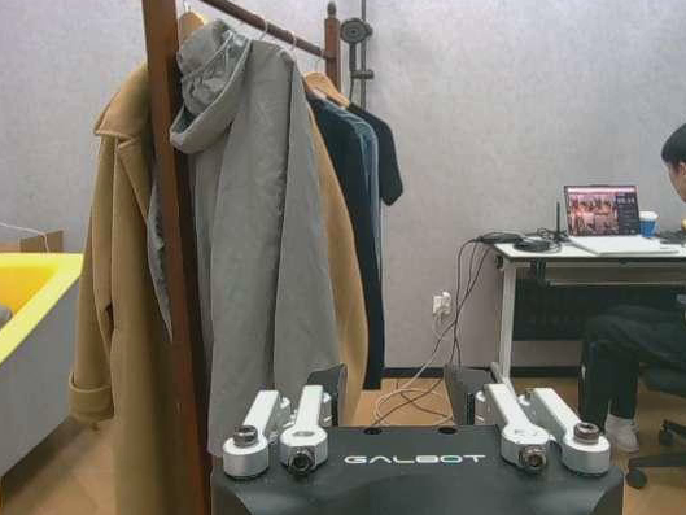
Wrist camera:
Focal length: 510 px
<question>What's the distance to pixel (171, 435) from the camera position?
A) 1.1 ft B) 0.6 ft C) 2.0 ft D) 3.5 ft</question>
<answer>D)</answer>
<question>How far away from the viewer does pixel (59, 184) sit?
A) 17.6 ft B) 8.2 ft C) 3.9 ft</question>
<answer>B)</answer>
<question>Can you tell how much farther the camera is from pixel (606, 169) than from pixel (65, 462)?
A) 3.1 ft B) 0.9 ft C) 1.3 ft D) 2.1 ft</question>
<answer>C)</answer>
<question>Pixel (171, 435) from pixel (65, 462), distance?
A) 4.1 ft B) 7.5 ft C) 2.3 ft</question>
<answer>A)</answer>
